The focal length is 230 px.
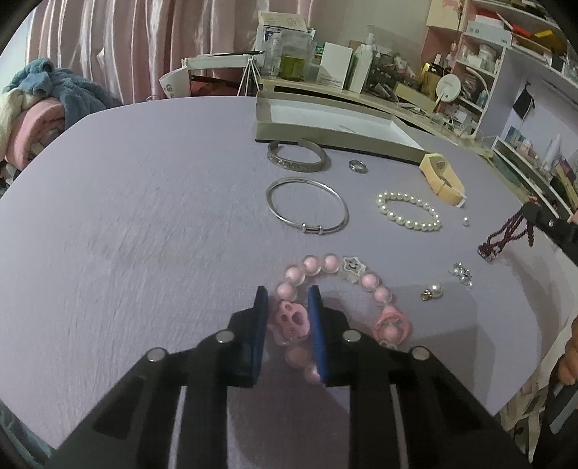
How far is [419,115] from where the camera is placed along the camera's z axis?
782 millimetres

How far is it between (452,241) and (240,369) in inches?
9.26

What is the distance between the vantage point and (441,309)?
0.140 metres

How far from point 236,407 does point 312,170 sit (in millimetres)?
218

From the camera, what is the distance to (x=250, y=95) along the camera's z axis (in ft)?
2.182

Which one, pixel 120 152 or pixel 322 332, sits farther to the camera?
pixel 120 152

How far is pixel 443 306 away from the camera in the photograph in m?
0.142

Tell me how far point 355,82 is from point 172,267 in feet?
3.160

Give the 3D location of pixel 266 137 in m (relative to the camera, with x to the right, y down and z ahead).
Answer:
(-0.028, -0.119, 0.263)

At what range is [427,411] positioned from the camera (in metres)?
0.040

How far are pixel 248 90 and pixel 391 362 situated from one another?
80.7cm

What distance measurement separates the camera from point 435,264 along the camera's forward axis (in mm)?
172

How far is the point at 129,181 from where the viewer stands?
0.187 m

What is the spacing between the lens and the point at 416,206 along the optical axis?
0.744 ft

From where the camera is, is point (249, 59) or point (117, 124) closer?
point (117, 124)

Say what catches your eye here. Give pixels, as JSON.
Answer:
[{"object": "pink bead bracelet", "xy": [328, 263]}]

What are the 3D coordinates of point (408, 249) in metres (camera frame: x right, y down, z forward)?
(0.103, 0.013, 0.178)

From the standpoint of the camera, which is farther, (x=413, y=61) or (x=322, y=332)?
(x=413, y=61)
